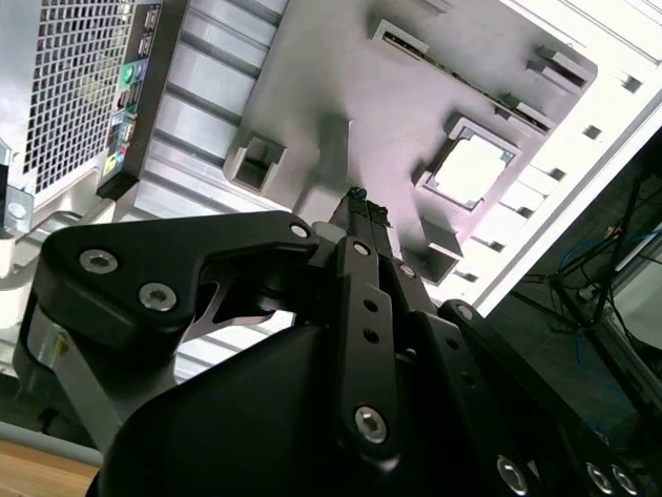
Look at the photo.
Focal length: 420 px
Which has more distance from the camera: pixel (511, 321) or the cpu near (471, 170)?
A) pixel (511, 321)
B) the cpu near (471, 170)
A) pixel (511, 321)
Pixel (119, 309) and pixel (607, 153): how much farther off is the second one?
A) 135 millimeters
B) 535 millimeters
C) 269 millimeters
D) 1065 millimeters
C) 269 millimeters
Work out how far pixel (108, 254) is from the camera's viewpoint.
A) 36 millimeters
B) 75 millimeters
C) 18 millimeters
B) 75 millimeters
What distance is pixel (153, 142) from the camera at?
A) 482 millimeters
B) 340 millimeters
B) 340 millimeters
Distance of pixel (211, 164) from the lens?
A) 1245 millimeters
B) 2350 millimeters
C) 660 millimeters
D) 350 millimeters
D) 350 millimeters
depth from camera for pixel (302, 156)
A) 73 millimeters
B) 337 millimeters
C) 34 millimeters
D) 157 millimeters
B) 337 millimeters
